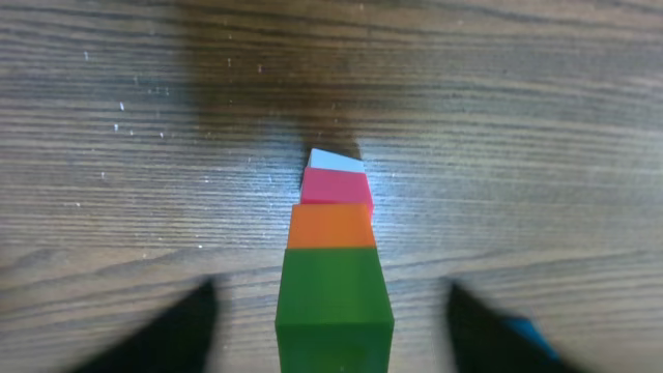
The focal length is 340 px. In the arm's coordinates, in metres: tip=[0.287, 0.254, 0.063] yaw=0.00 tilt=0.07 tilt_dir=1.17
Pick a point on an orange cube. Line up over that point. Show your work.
Orange cube: at (330, 225)
Going straight down, the gripper lands at: (331, 294)
Gap right in the image ≈ 0.000 m
Gap up in the image ≈ 0.016 m
Image right, in the arm's axes = (cos(yaw), sin(yaw)) = (cos(0.00), sin(0.00)) = (1.000, 0.000)
Image up, in the arm's axes = (-sin(yaw), cos(yaw)) = (0.000, 1.000)
Move = gap right × image right + gap up × image up = 0.000 × (1.000, 0.000) + 0.016 × (0.000, 1.000) = (0.000, 0.016) m
Goal = tip + move = (0.287, 0.254) + (0.000, 0.016) = (0.287, 0.270) m
Distance to move = √(0.000² + 0.016²) = 0.016 m
Lined up before the move (within 0.02 m)? 0.016 < 0.02, so yes
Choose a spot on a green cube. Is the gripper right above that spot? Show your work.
Green cube: at (334, 300)
Going straight down, the gripper lands at: (331, 294)
Gap right in the image ≈ 0.000 m
Gap up in the image ≈ 0.014 m
Image right, in the arm's axes = (cos(yaw), sin(yaw)) = (cos(0.00), sin(0.00)) = (1.000, 0.000)
Image up, in the arm's axes = (-sin(yaw), cos(yaw)) = (0.000, 1.000)
Move = gap right × image right + gap up × image up = 0.000 × (1.000, 0.000) + 0.014 × (0.000, 1.000) = (0.000, 0.014) m
Goal = tip + move = (0.287, 0.254) + (0.000, 0.014) = (0.287, 0.268) m
Distance to move = √(0.000² + 0.014²) = 0.014 m
Lined up (within 0.02 m)? 0.014 < 0.02, so yes
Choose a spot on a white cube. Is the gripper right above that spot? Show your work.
White cube: at (336, 161)
Going straight down, the gripper lands at: (331, 294)
Gap right in the image ≈ 0.003 m
Gap up in the image ≈ 0.015 m
Image right, in the arm's axes = (cos(yaw), sin(yaw)) = (cos(0.00), sin(0.00)) = (1.000, 0.000)
Image up, in the arm's axes = (-sin(yaw), cos(yaw)) = (0.000, 1.000)
Move = gap right × image right + gap up × image up = 0.003 × (1.000, 0.000) + 0.015 × (0.000, 1.000) = (0.003, 0.015) m
Goal = tip + move = (0.287, 0.254) + (0.003, 0.015) = (0.290, 0.269) m
Distance to move = √(0.003² + 0.015²) = 0.015 m
Lined up (within 0.02 m)? 0.015 < 0.02, so yes
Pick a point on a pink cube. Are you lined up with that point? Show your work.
Pink cube: at (336, 187)
Going straight down, the gripper lands at: (331, 294)
Gap right in the image ≈ 0.002 m
Gap up in the image ≈ 0.017 m
Image right, in the arm's axes = (cos(yaw), sin(yaw)) = (cos(0.00), sin(0.00)) = (1.000, 0.000)
Image up, in the arm's axes = (-sin(yaw), cos(yaw)) = (0.000, 1.000)
Move = gap right × image right + gap up × image up = 0.002 × (1.000, 0.000) + 0.017 × (0.000, 1.000) = (0.002, 0.017) m
Goal = tip + move = (0.287, 0.254) + (0.002, 0.017) = (0.289, 0.271) m
Distance to move = √(0.002² + 0.017²) = 0.017 m
Lined up (within 0.02 m)? 0.017 < 0.02, so yes
